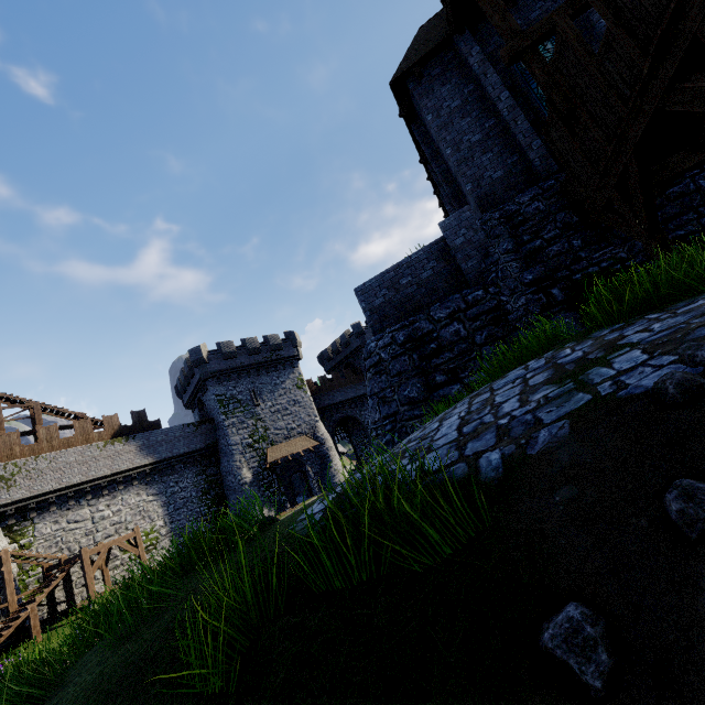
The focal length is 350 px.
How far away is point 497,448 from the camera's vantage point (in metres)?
2.44

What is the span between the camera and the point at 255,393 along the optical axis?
35.1 m

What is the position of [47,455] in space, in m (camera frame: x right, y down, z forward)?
(-20.98, 7.09, 24.28)

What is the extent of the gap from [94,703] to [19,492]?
1138 inches

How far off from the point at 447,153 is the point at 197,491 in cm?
3128

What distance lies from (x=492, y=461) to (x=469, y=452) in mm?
305

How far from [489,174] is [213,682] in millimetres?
12886

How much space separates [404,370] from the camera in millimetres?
9703

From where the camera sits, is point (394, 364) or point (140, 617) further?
point (394, 364)

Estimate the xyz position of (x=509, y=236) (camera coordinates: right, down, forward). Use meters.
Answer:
(4.40, -3.26, 9.88)

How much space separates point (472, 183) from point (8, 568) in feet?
91.4

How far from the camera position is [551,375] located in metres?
3.21

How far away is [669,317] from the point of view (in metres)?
2.94

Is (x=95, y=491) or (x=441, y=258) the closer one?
(x=441, y=258)

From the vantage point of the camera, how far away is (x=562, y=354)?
3775 millimetres

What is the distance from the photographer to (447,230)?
412 inches

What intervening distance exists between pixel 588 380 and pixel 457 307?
753 cm

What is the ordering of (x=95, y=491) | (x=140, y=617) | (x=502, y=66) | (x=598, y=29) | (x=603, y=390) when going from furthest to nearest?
(x=95, y=491) > (x=502, y=66) > (x=598, y=29) > (x=140, y=617) > (x=603, y=390)

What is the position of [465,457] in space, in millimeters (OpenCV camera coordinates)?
(831, 775, 2596)

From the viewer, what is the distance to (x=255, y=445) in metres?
33.2

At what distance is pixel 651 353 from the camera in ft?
7.80

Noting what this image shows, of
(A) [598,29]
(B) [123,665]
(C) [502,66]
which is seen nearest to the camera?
(B) [123,665]

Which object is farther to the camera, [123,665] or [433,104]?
[433,104]
